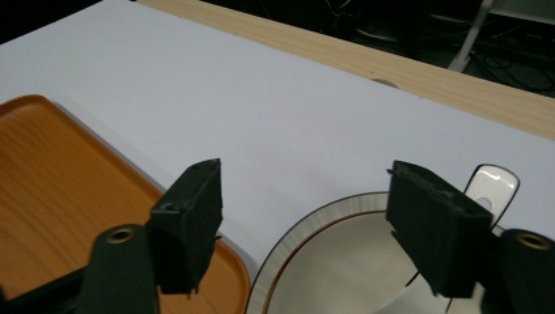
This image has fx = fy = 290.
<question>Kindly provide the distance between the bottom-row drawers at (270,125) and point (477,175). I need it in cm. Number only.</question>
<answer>Not in view</answer>
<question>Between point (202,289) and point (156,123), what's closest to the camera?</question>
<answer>point (202,289)</answer>
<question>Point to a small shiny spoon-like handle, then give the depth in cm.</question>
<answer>(492,185), 13.1 centimeters</answer>
